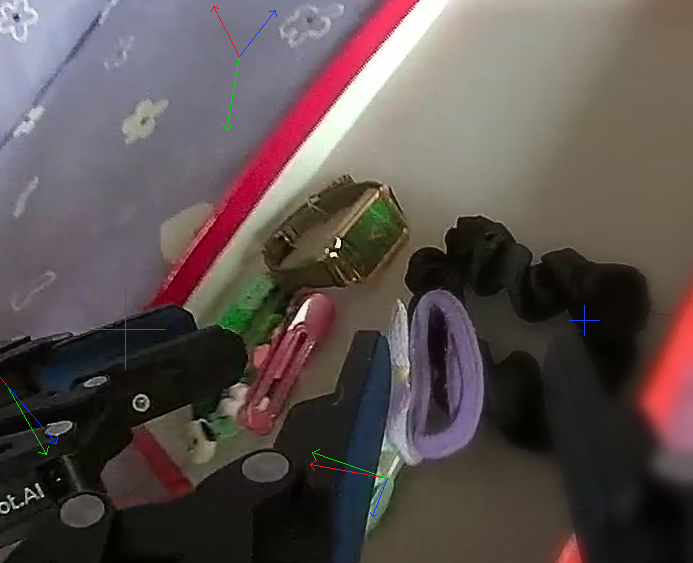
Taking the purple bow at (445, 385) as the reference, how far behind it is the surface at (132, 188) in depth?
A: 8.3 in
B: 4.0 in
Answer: A
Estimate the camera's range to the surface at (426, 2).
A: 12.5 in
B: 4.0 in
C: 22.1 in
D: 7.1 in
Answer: A
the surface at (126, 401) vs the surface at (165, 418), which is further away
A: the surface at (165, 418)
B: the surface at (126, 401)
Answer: A
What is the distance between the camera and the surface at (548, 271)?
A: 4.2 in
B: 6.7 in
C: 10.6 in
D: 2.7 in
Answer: B
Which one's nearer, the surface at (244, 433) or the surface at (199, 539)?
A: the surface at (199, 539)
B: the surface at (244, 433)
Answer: A
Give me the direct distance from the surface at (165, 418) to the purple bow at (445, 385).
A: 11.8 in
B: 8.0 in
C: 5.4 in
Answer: C
